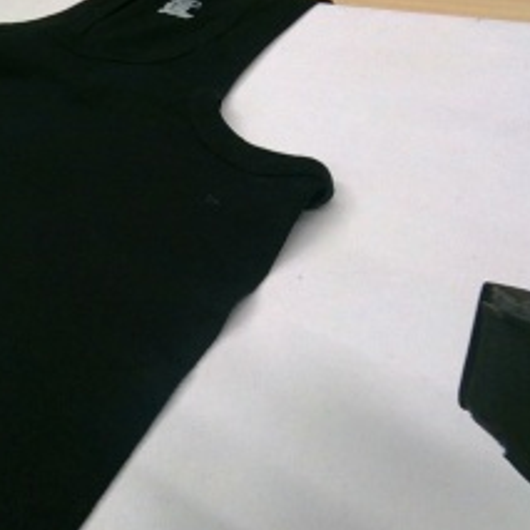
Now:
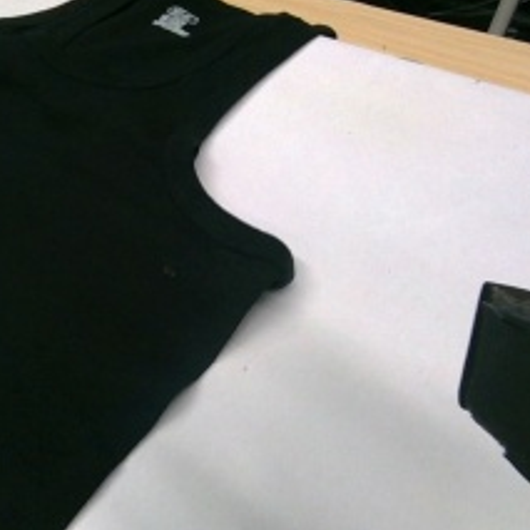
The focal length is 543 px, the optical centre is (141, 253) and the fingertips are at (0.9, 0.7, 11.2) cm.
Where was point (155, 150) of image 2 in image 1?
[180, 107]
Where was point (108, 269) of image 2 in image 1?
[150, 209]
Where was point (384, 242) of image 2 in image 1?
[416, 155]
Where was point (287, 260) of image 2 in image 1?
[326, 175]
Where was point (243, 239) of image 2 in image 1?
[278, 166]
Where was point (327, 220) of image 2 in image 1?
[357, 144]
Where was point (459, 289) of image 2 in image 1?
[496, 187]
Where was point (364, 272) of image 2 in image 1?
[402, 181]
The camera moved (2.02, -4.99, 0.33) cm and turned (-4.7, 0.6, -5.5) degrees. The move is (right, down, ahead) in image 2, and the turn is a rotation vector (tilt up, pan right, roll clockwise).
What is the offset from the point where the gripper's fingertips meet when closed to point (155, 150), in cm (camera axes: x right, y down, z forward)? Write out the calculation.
Same point in image 1: (180, 107)
Lens distortion: small
With the camera's turn undone = (180, 107) rotated by (4.7, -0.6, 5.5) degrees = (192, 63)
Disparity in y = 63 − 150 = -87 px
Pixels from centre = 63 − 253 = -190 px
Depth = (focal length × move down − pixels from centre × move ahead) / disparity = (543 × (-4.99) − (-190) × 0.33) / (-87) = (-2709.57 − (-62.7)) / (-87) = -2646.87 / (-87) = 30.4 cm
Right of the camera = (x − centre x) × depth / focal length = (155 − 141) × 30.4 / 543 = 0.8 cm
Down from the camera = (y − centre y) × depth / focal length = (150 − 253) × 30.4 / 543 = -5.8 cm
Offset = (right, down, depth) − fingertips = (0.8, -5.8, 30.4) − (0.9, 0.7, 11.2) = (-0.1, -6.5, 19.2) cm
Would the fingertips close on that exact spot? no
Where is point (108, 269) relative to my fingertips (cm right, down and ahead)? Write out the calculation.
Same point in image 1: (150, 209)
Lens distortion: small
With the camera's turn undone = (150, 209) rotated by (4.7, -0.6, 5.5) degrees = (151, 165)
Disparity in y = 165 − 269 = -104 px
Pixels from centre = 165 − 253 = -88 px
Depth = (focal length × move down − pixels from centre × move ahead) / disparity = (543 × (-4.99) − (-88) × 0.33) / (-104) = (-2709.57 − (-29.04)) / (-104) = -2680.53 / (-104) = 25.8 cm
Right of the camera = (x − centre x) × depth / focal length = (108 − 141) × 25.8 / 543 = -1.6 cm
Down from the camera = (y − centre y) × depth / focal length = (269 − 253) × 25.8 / 543 = 0.8 cm
Offset = (right, down, depth) − fingertips = (-1.6, 0.8, 25.8) − (0.9, 0.7, 11.2) = (-2.5, 0.1, 14.6) cm
Would the fingertips close on that exact spot? no
